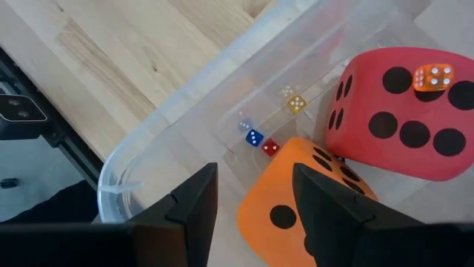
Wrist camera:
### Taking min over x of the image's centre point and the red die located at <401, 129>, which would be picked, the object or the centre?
The centre.

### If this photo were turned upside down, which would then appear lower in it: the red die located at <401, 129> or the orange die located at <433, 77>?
The orange die.

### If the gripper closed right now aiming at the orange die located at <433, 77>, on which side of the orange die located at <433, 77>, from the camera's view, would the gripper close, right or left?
Left.

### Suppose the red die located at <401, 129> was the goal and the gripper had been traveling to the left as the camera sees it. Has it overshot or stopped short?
Overshot.

